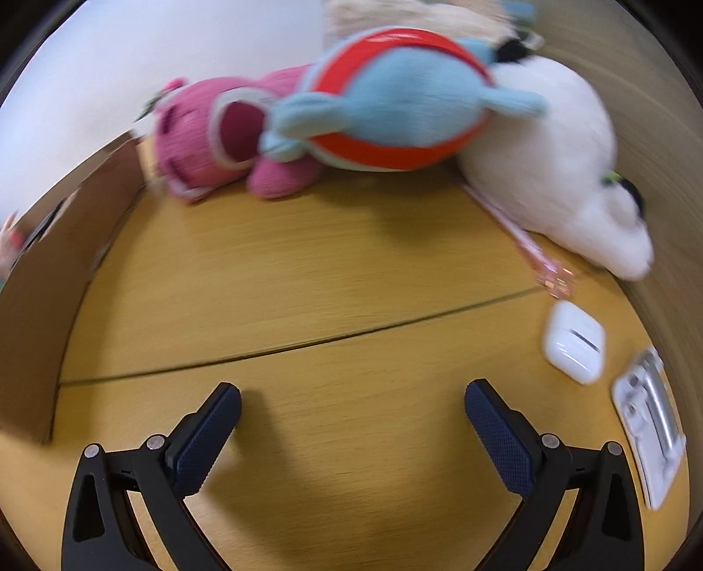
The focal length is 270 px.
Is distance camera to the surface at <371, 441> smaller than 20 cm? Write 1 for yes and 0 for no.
1
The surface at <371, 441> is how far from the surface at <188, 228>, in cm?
22.7 cm
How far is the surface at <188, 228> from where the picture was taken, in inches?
8.2 in
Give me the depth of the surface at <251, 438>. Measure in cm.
10.8 cm
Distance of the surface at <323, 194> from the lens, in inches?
8.8 in
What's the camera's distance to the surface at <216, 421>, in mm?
87 mm
